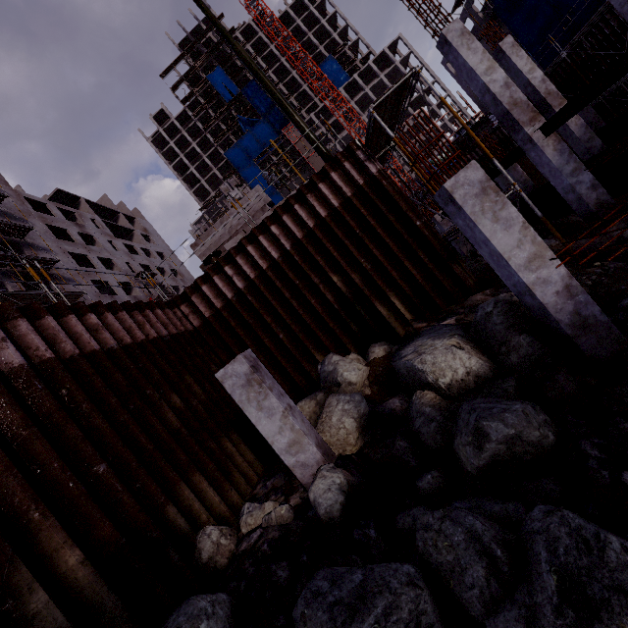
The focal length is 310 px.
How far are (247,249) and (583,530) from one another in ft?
31.3

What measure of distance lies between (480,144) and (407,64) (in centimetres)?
8132

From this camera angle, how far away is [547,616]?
234cm

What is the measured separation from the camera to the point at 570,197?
32.1ft

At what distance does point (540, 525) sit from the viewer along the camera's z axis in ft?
9.42

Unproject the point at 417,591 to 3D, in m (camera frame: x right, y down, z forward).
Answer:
(0.99, 2.66, 3.01)

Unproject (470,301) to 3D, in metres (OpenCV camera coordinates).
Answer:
(4.22, -0.33, 8.46)

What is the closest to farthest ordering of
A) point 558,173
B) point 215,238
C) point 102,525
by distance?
point 102,525
point 558,173
point 215,238

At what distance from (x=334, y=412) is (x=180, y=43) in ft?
347

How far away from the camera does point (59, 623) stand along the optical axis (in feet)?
10.9

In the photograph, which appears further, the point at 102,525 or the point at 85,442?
the point at 85,442

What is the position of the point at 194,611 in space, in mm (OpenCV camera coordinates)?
(-1385, 3460, 3648)

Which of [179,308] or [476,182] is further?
[179,308]

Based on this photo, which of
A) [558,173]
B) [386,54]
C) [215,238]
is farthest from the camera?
[386,54]

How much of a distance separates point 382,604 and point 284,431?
293 cm

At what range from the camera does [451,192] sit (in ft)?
16.5

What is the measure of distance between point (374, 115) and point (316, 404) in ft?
24.9

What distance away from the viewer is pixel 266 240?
33.1 ft

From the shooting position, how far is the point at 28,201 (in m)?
36.5

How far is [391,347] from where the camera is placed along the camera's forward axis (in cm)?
884

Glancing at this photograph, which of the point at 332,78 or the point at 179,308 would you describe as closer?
the point at 179,308

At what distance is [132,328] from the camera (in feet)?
25.6

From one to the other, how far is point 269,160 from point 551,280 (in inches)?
3011
